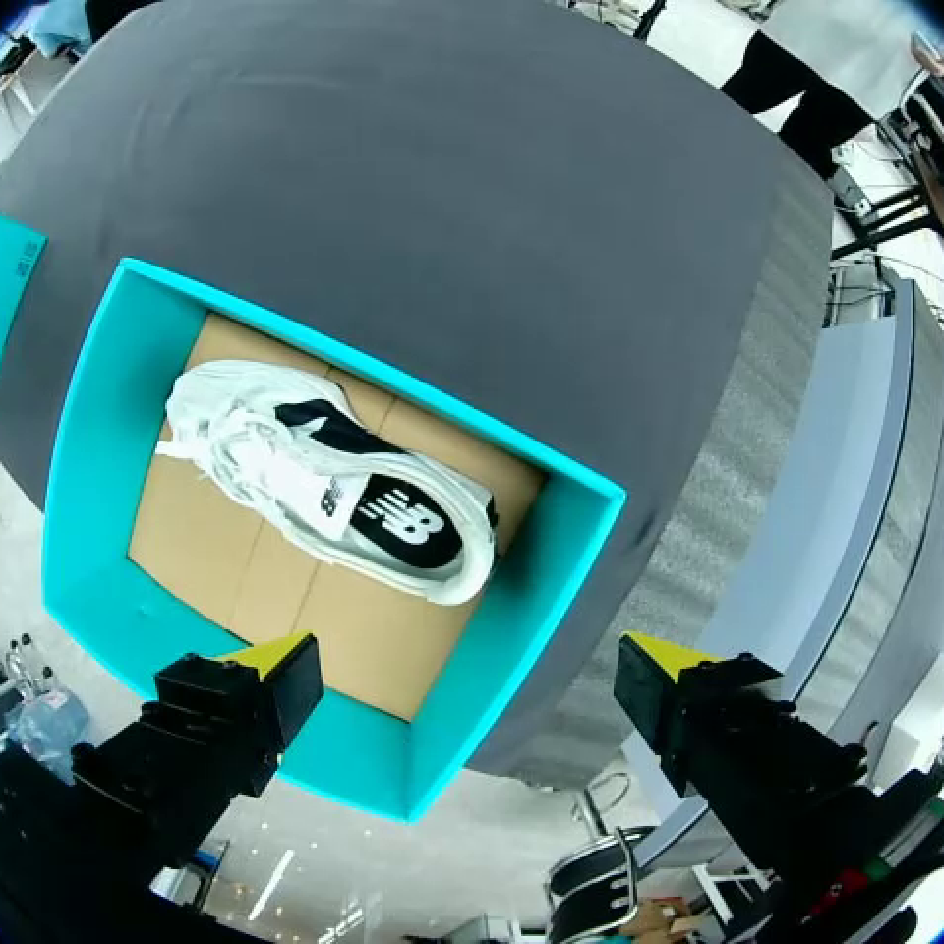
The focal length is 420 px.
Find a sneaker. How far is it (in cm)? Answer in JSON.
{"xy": [339, 494], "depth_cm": 24.8}
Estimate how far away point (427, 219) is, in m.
0.33
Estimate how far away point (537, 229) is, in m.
0.33
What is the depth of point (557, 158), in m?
0.32
